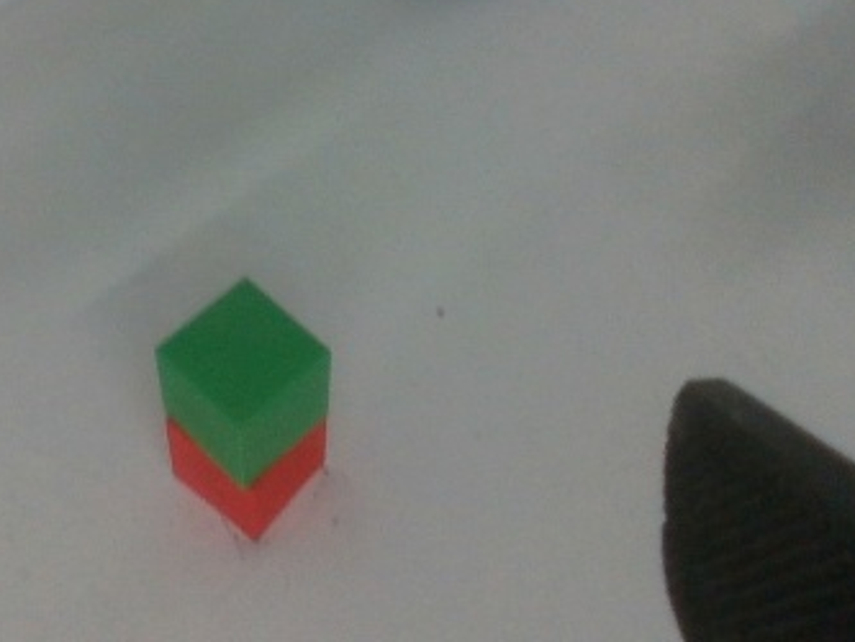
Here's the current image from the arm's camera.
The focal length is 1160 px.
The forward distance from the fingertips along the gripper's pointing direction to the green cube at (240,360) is 30 centimetres.
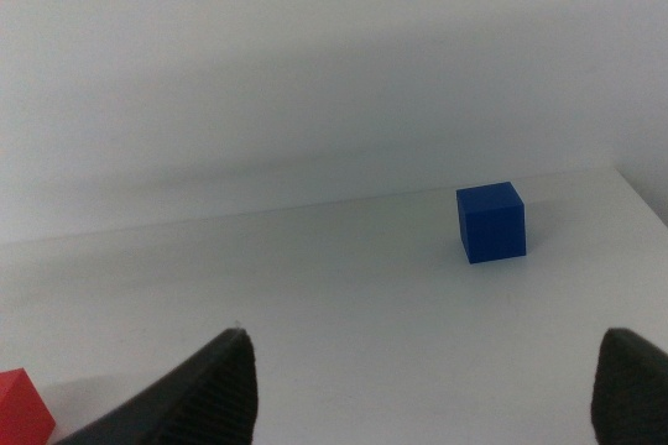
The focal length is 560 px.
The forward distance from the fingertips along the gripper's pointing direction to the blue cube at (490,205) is 35 centimetres.
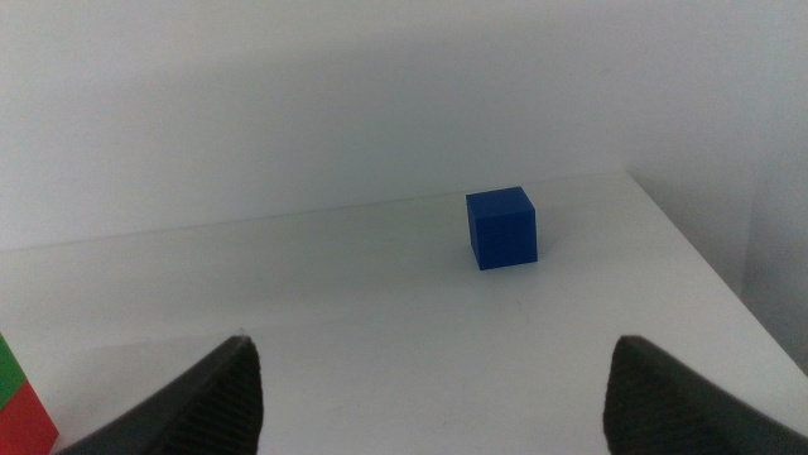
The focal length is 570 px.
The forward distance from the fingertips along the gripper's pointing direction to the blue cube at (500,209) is 35 centimetres.
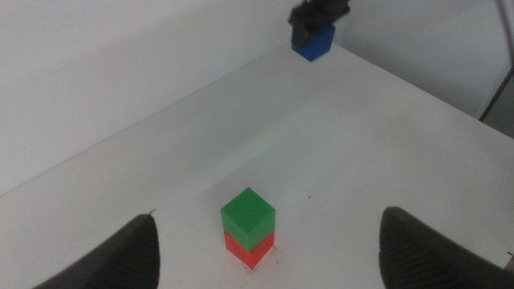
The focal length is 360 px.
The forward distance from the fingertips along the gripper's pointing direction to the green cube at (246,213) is 30 centimetres.
